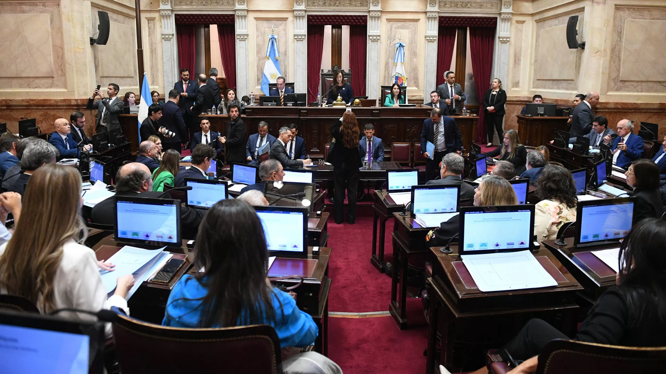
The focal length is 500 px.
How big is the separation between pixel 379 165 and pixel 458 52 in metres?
6.86

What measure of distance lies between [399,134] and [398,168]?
2.86 m

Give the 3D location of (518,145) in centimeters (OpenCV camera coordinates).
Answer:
(245, -55, 658)

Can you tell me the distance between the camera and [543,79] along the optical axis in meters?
11.8

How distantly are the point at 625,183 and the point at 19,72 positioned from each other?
10267 millimetres

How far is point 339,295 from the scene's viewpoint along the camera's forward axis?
4555 mm

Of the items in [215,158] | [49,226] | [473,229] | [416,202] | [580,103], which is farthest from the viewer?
[580,103]

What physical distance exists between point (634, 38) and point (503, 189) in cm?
837

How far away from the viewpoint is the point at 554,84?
1126cm

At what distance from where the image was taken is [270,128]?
369 inches

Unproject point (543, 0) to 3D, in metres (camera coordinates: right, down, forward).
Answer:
(4.86, -4.32, 11.51)

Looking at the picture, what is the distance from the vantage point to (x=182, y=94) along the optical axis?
10.4 m

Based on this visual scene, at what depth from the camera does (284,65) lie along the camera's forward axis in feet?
40.0

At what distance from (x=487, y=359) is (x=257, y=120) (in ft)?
25.2

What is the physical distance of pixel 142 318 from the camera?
2.84 metres

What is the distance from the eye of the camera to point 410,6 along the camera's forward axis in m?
12.0

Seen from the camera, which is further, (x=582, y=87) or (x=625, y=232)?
(x=582, y=87)

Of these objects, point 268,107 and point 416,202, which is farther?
point 268,107

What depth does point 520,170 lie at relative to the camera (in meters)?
6.38

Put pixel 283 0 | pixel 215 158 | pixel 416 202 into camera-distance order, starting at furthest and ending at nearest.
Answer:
1. pixel 283 0
2. pixel 215 158
3. pixel 416 202

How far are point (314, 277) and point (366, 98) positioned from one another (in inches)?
328

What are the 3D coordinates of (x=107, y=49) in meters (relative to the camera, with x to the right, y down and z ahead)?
(-4.75, -2.90, 10.49)

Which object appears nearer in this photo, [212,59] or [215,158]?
[215,158]
